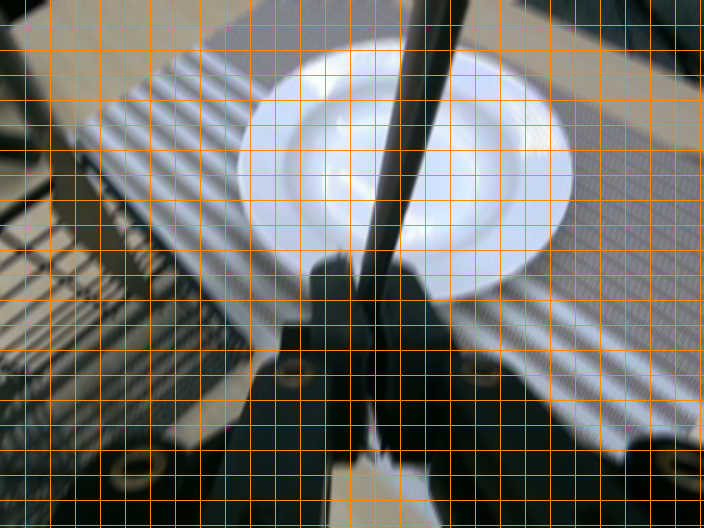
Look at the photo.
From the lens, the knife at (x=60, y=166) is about 7.3 inches away.
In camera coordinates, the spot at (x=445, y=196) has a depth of 12.9 inches.
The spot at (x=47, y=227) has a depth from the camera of 13.1 inches.
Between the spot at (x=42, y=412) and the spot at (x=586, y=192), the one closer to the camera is the spot at (x=42, y=412).
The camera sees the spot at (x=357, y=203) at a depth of 12.9 inches.
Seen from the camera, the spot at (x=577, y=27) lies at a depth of 52.2 inches.
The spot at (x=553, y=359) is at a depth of 11.2 inches.
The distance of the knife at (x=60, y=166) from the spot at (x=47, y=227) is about 7.1 inches.
